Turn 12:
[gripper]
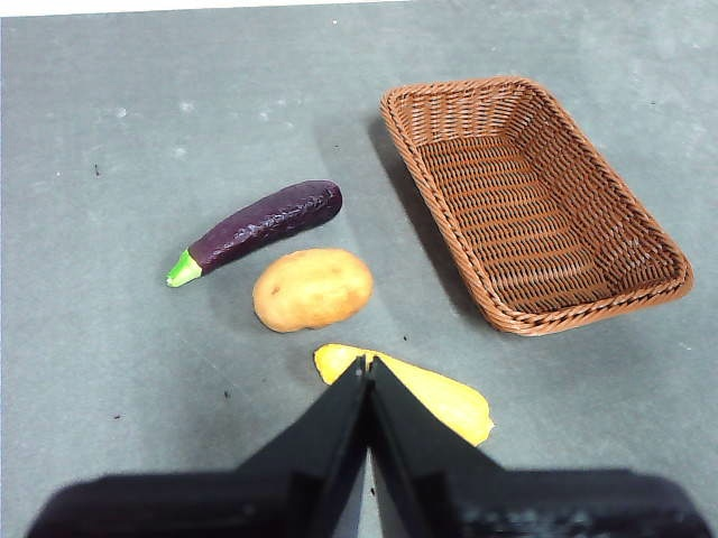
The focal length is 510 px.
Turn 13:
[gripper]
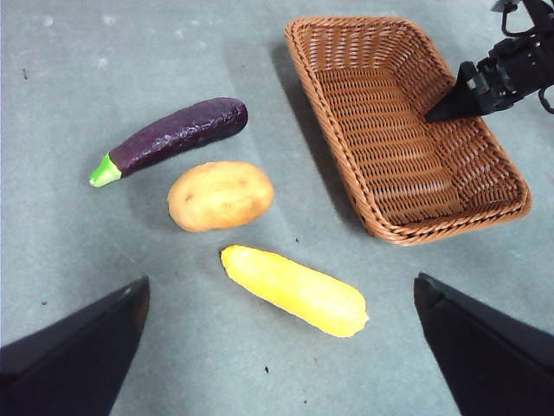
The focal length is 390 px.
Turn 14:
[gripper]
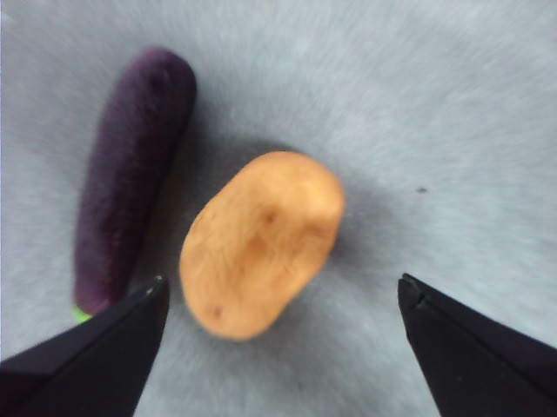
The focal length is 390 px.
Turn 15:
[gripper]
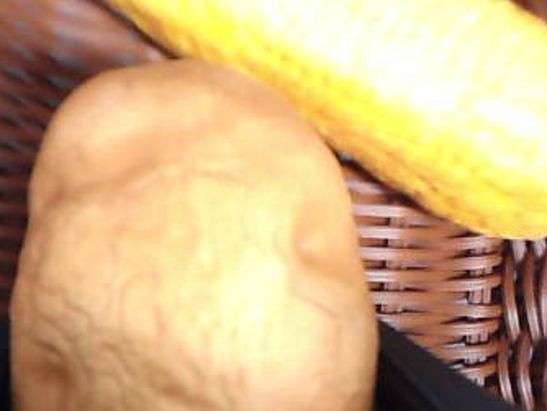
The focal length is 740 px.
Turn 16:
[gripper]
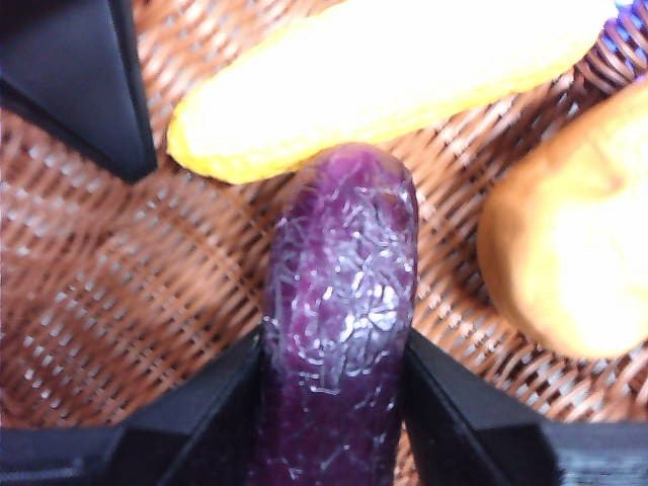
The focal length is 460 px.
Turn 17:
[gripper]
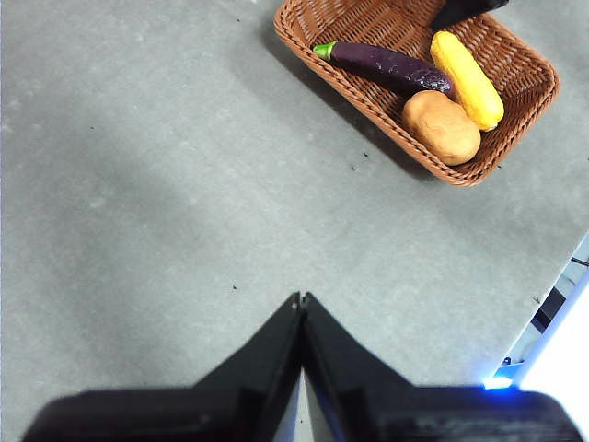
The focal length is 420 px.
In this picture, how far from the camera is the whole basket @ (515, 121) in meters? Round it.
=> Around 0.46 m.
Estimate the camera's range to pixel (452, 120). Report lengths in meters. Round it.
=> Around 0.44 m.
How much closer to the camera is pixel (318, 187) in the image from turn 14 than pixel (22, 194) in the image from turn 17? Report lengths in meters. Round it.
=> 0.27 m.
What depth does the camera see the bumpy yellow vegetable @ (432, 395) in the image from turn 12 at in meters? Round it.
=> Around 0.35 m.
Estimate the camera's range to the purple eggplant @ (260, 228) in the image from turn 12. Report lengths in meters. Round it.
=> Around 0.44 m.
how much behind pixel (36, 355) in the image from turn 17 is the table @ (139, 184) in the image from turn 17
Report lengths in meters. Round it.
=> Around 0.06 m.
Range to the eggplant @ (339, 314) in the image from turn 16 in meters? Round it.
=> Around 0.09 m.
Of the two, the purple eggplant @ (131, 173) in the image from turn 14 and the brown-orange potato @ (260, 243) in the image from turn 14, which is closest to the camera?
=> The brown-orange potato.
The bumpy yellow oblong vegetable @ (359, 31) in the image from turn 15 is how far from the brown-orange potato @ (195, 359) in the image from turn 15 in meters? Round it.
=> Around 0.09 m.
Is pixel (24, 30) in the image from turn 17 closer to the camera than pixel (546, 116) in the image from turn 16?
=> No.
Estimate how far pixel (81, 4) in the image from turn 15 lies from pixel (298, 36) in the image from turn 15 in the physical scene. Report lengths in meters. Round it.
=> Around 0.05 m.
